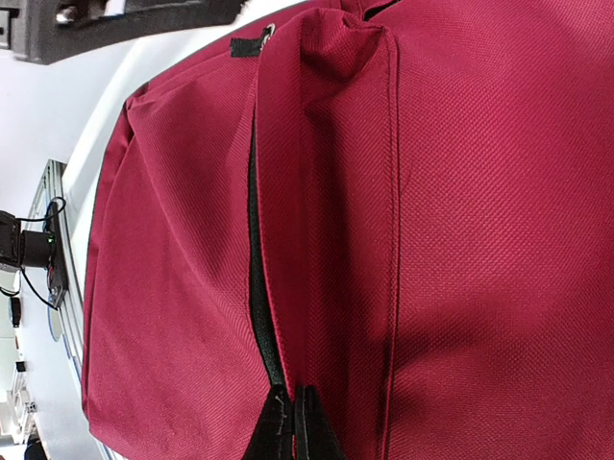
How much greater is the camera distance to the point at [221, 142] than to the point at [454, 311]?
Roughly 2.3 inches.
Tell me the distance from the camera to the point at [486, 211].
Maybe 3.7 inches.
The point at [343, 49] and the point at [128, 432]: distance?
About 9.1 inches.
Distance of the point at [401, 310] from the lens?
I'd say 4.1 inches.
